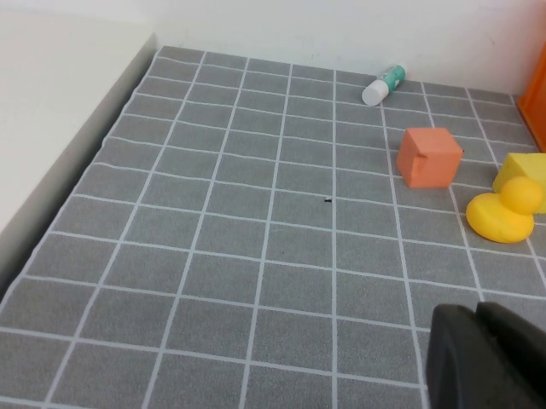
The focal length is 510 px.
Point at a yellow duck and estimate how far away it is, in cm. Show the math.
Pixel: (499, 216)
Opposite edges: (499, 193), (522, 240)
Apparent size = √((522 − 499)² + (240 − 193)²) = 52 px
Actual size ≈ 3.7 cm
Distance from the camera = focal length × actual size ÷ apparent size = 510 × 3.7 ÷ 52 = 36.3 cm
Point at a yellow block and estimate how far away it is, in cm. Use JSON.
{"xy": [530, 165], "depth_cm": 39.8}
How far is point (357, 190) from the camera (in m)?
0.416
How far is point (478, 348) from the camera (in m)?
0.089
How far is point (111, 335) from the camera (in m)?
0.292
